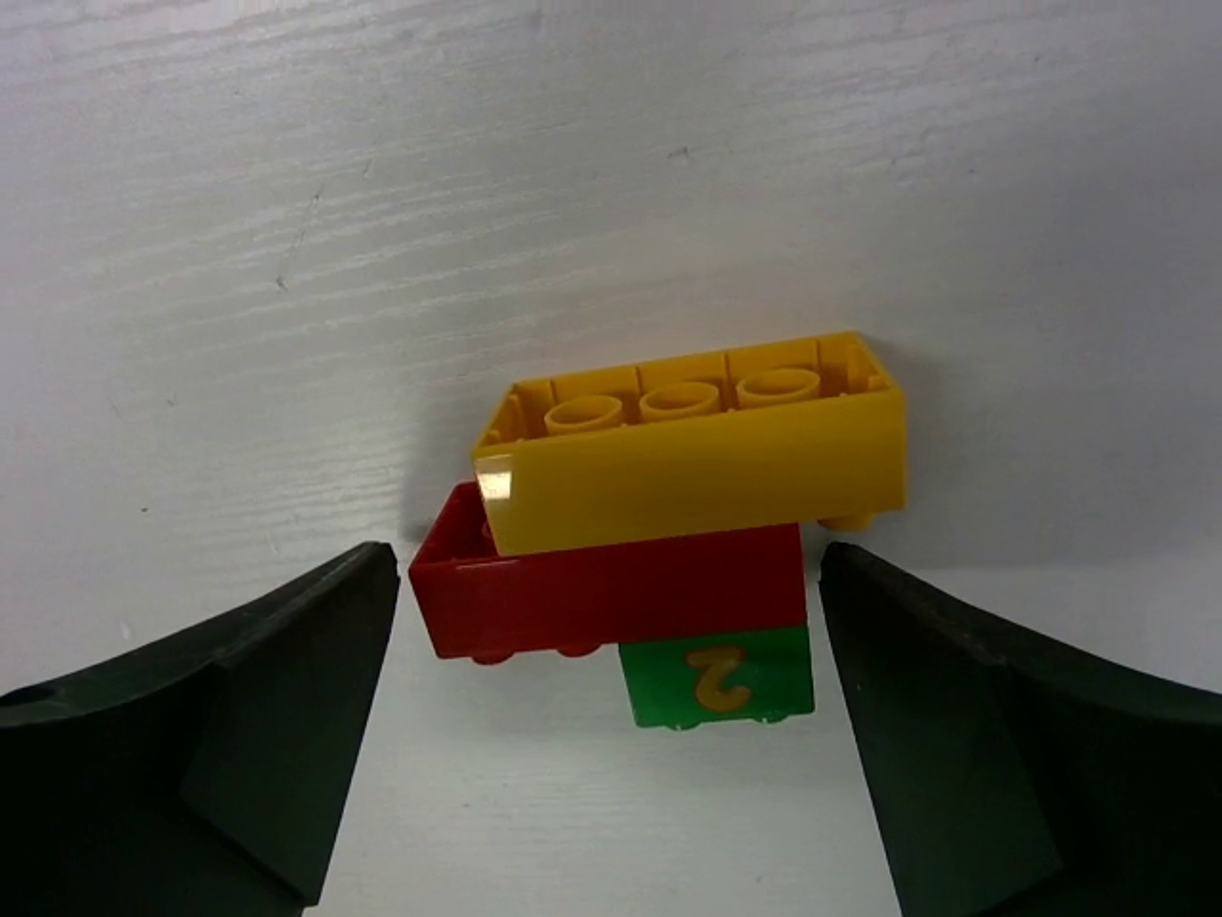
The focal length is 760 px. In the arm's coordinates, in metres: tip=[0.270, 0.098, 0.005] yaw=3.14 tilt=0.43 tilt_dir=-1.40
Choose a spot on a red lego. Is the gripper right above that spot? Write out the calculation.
Red lego: at (489, 606)
Going straight down, the gripper lands at: (604, 560)
Error right in the image: about -0.016 m
Error up in the image: about 0.007 m (measured in the arm's xy plane; from this camera angle, the point appears below the landing spot)
Image right, in the arm's axes = (cos(yaw), sin(yaw)) = (cos(3.14), sin(3.14)) = (-1.000, 0.002)
Image up, in the arm's axes = (-sin(yaw), cos(yaw)) = (-0.002, -1.000)
Move = error right * image right + error up * image up = -0.016 * (-1.000, 0.002) + 0.007 * (-0.002, -1.000) = (0.016, -0.007) m
New position = tip + move = (0.270, 0.098) + (0.016, -0.007) = (0.286, 0.091) m
Length of the move = sqrt(0.016^2 + (-0.007)^2) = 0.017 m
Lined up (within 0.02 m)? 0.017 < 0.02, so yes
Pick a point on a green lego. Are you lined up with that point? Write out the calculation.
Green lego: at (690, 682)
Going straight down, the gripper lands at: (604, 560)
Error right in the image: about 0.017 m
Error up in the image: about -0.007 m
Image right, in the arm's axes = (cos(yaw), sin(yaw)) = (cos(3.14), sin(3.14)) = (-1.000, 0.002)
Image up, in the arm's axes = (-sin(yaw), cos(yaw)) = (-0.002, -1.000)
Move = error right * image right + error up * image up = 0.017 * (-1.000, 0.002) + (-0.007) * (-0.002, -1.000) = (-0.017, 0.007) m
New position = tip + move = (0.270, 0.098) + (-0.017, 0.007) = (0.253, 0.105) m
Length of the move = sqrt((-0.017)^2 + 0.007^2) = 0.018 m
Lined up (within 0.02 m)? 0.018 < 0.02, so yes
